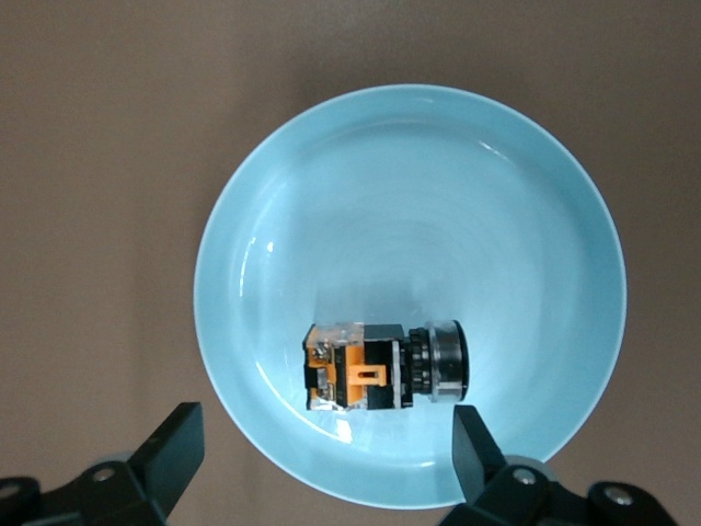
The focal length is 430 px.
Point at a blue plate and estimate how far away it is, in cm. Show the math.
Position in the image: (408, 205)
Edge pixels: (215, 387), (602, 200)
Apparent size = √((602 - 215)² + (387 - 200)²) = 430 px
Actual size ≈ 18.3 cm
Depth = focal length × actual size / apparent size = 430 × 18.3 / 430 = 18.3 cm
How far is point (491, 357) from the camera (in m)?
0.197
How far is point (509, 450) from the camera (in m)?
0.193
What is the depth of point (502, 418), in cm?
19.6
